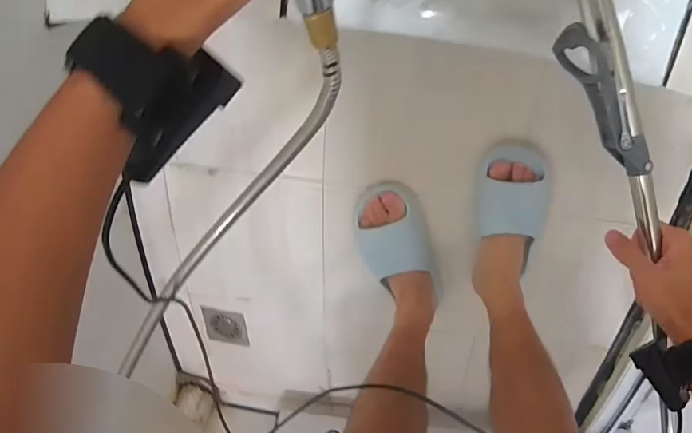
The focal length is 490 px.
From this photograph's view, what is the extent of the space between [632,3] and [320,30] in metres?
0.36

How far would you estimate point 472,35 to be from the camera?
0.48m

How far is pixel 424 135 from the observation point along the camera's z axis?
69.1 centimetres

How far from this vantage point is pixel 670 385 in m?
0.35

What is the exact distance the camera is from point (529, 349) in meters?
0.58

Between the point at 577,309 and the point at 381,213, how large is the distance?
395 mm

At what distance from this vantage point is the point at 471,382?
92.7cm

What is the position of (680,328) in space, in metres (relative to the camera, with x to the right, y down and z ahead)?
(0.277, 0.097, 0.335)

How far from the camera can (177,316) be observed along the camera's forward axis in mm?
998

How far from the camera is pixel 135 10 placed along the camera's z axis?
6.82 inches

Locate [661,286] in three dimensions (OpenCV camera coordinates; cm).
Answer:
(26.5, 6.2, 35.2)

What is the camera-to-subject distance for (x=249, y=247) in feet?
2.86

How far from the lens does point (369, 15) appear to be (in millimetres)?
484

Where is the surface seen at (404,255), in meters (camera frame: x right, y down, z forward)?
(0.096, 0.064, 0.801)

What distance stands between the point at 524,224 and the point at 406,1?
0.39 metres

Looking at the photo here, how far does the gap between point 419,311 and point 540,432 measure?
0.921ft
